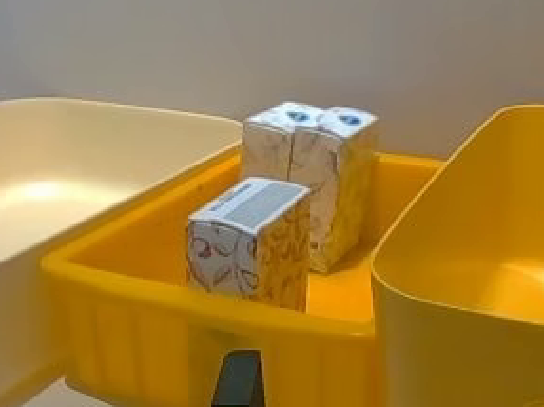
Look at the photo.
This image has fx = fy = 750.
How do the spot at pixel column 524, row 255 and the spot at pixel column 174, row 362 compare, which is closer to the camera? Answer: spot at pixel column 174, row 362
Tell me the distance from the viewpoint to the spot at pixel column 156, row 261. Use m. Digits only. Answer: 0.448
Can you tell how far the spot at pixel column 272, row 392 is from the camera? Use m. Digits only. Answer: 0.336
At what distance from the camera does the spot at pixel column 44, row 50 appear? Use m. Digits only. Answer: 0.666
